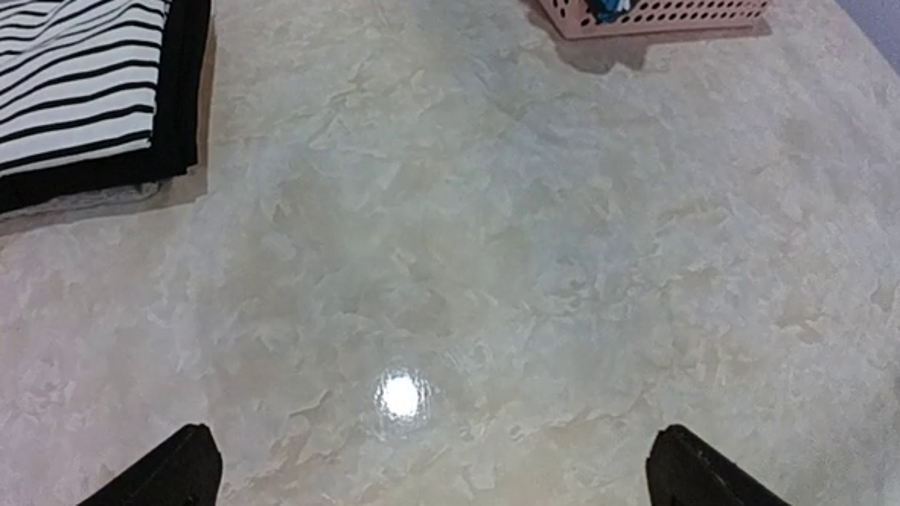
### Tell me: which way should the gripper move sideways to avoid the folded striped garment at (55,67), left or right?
Right

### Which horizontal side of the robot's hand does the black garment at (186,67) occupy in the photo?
Left

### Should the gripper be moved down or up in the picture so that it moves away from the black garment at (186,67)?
Down

